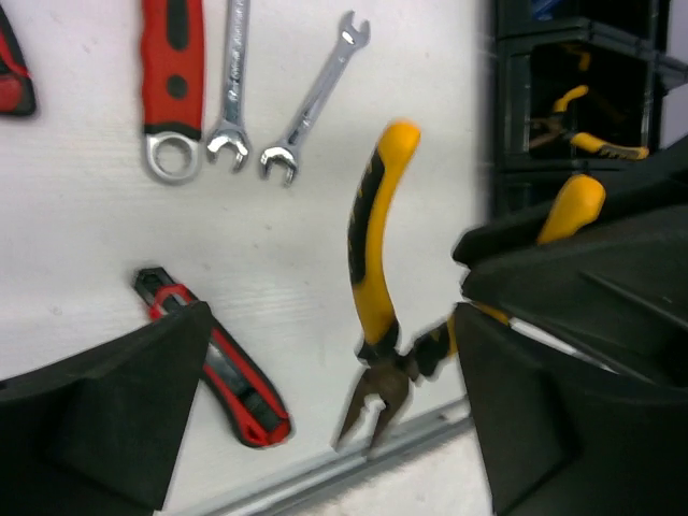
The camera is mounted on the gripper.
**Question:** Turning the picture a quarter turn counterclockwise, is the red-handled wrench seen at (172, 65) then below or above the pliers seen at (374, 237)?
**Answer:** below

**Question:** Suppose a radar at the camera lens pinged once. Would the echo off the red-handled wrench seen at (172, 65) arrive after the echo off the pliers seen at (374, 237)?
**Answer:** yes

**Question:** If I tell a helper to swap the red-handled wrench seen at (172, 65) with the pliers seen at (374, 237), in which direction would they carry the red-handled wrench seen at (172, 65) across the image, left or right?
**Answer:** right

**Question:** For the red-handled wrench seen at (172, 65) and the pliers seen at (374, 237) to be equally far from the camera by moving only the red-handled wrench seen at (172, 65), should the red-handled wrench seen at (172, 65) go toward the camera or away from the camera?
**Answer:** toward the camera

